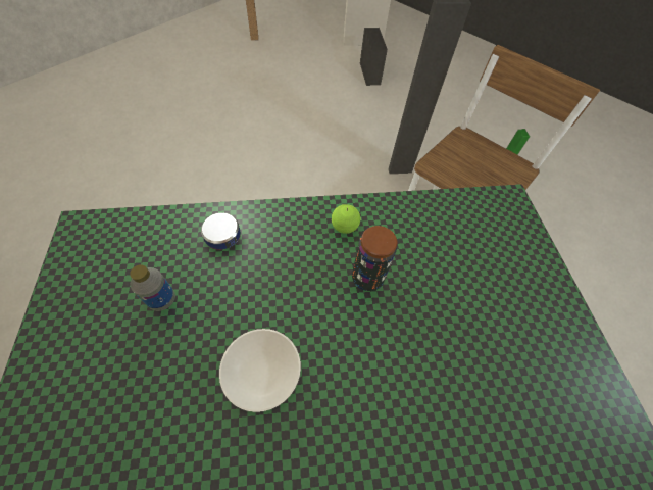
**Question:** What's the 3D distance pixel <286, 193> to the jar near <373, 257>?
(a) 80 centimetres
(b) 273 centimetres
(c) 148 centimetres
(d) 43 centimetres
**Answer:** c

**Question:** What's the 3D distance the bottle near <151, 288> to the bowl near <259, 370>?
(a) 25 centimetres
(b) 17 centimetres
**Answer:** a

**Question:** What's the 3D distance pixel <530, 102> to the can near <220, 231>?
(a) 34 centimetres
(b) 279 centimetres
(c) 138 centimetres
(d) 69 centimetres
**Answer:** c

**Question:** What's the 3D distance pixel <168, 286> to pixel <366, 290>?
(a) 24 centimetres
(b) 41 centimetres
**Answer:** b

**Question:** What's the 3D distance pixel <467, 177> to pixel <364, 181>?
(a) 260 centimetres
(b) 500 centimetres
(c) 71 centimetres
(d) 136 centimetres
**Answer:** c

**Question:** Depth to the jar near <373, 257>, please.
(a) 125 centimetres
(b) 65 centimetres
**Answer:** b

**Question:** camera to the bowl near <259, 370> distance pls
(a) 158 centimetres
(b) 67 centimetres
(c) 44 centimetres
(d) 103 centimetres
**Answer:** b

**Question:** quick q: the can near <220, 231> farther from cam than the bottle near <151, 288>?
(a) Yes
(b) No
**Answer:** a

